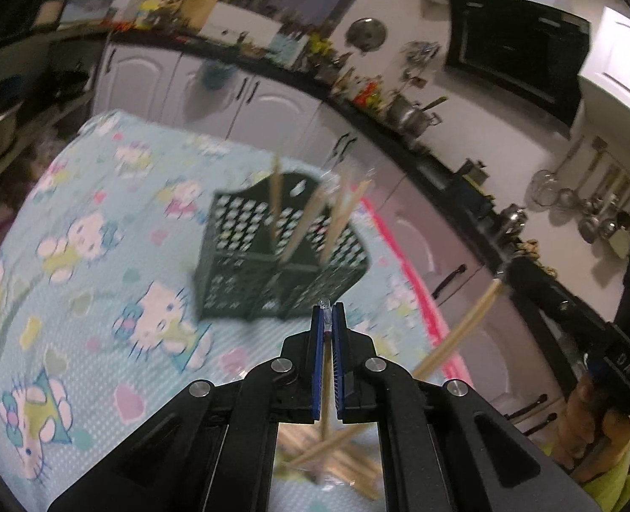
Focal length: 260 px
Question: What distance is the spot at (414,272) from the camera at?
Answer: Around 0.576m

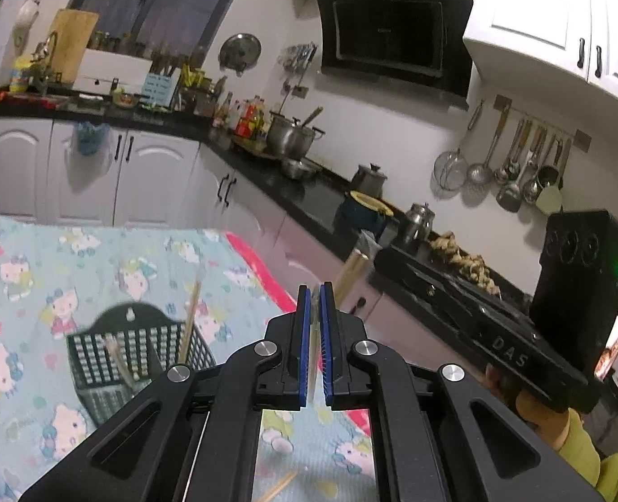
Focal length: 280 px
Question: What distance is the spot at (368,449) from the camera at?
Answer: Around 0.363m

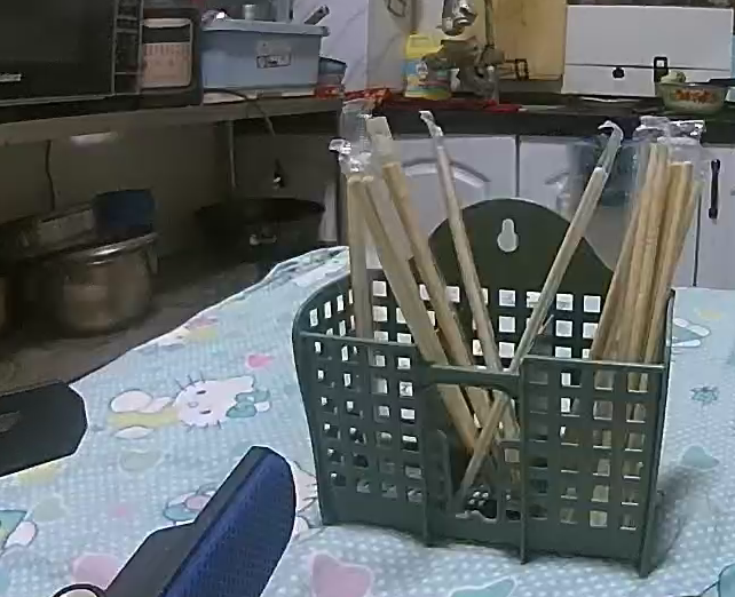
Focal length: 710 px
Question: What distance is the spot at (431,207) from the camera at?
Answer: Around 1.640m

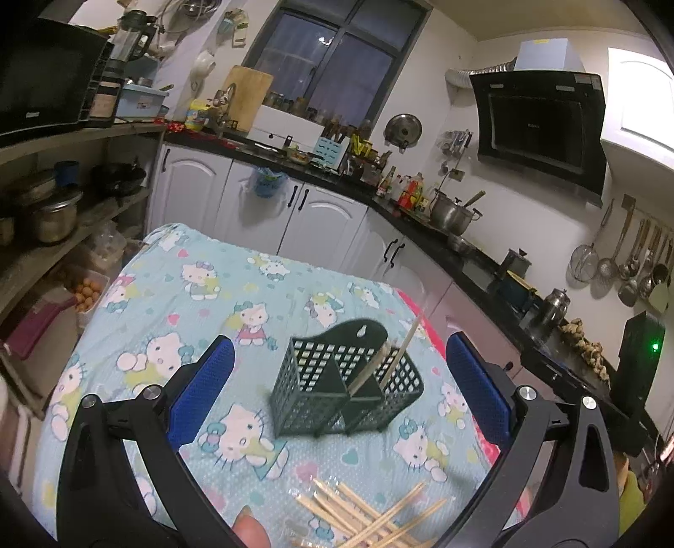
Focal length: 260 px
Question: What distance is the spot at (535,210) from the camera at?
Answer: Around 1.020m

